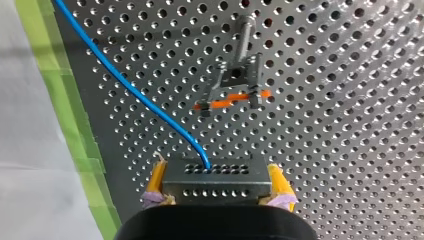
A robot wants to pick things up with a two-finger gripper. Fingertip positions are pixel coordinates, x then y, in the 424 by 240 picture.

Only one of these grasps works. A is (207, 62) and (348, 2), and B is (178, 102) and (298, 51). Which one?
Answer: B

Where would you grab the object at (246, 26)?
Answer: [[231, 55], [238, 103]]

